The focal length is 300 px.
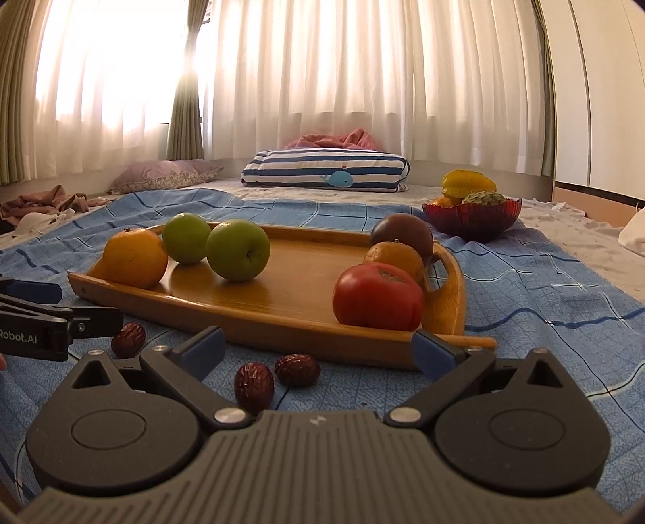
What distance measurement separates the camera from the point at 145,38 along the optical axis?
1.190 metres

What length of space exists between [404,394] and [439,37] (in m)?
1.890

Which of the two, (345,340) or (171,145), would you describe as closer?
(345,340)

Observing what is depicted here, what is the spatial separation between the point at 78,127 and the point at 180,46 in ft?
3.068

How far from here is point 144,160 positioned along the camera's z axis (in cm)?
143.1

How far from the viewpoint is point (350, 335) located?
0.171m

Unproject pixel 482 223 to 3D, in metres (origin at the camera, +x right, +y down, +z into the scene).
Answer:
(0.292, -0.060, 0.481)

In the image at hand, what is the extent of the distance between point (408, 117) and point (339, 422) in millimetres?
1721

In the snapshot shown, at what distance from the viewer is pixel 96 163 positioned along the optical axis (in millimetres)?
1139

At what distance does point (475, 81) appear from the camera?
4.368ft

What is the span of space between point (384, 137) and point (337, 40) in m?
0.670

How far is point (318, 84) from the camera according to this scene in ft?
5.169

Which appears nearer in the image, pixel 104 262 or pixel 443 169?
pixel 104 262

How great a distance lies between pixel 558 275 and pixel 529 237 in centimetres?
20.3

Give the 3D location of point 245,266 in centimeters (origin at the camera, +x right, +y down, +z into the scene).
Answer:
(-6.5, 0.9, 26.1)

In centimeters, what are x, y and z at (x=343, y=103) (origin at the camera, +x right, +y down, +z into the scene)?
(14.3, -89.5, 159.8)

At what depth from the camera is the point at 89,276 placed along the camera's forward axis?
224 mm

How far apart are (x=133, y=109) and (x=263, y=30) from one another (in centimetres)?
93.4

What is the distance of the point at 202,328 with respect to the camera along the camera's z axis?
0.196 meters

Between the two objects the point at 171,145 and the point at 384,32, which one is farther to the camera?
the point at 171,145

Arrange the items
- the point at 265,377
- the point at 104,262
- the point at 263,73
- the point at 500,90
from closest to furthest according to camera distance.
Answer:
1. the point at 265,377
2. the point at 104,262
3. the point at 500,90
4. the point at 263,73

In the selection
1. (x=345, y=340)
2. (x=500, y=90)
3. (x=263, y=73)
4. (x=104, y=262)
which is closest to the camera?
(x=345, y=340)

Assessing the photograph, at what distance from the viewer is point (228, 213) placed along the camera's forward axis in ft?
1.985
